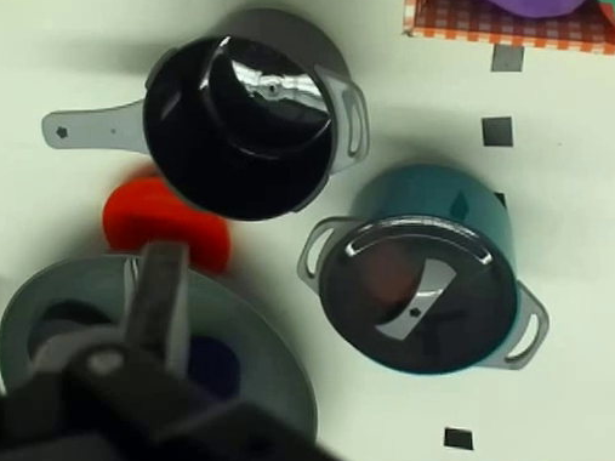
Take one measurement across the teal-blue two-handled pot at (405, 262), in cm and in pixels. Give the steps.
Actual size ≈ 12.8 cm
Edge pixels: (367, 186), (483, 365)
Apparent size = sqrt((483 - 367)^2 + (365 - 186)^2) = 213 px
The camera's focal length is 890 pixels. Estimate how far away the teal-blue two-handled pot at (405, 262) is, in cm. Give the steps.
Distance = focal length * actual size / apparent size = 890 * 12.8 / 213 = 53.5 cm
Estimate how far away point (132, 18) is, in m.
0.581
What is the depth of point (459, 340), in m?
0.528
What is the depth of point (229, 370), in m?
0.651
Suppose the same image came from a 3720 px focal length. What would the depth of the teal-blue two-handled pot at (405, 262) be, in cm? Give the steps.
Distance = focal length * actual size / apparent size = 3720 * 12.8 / 213 = 223.5 cm
